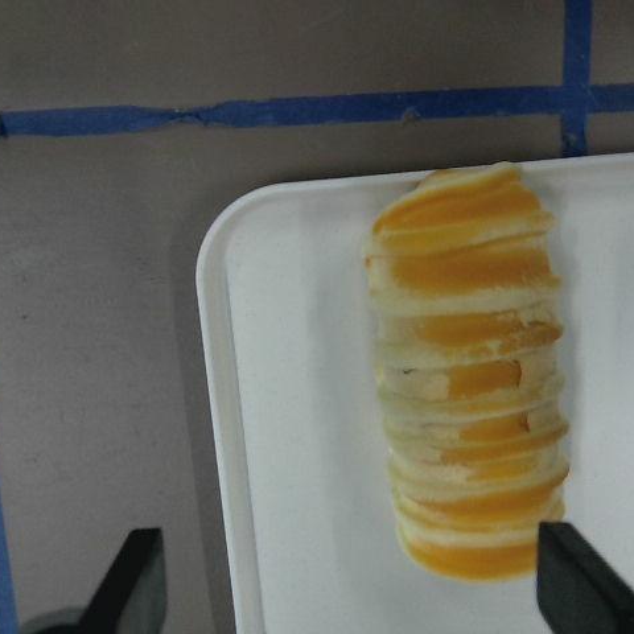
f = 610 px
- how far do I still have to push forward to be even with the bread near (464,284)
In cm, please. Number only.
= 4.5
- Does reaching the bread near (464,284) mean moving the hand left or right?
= right
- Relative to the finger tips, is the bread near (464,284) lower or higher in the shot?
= higher
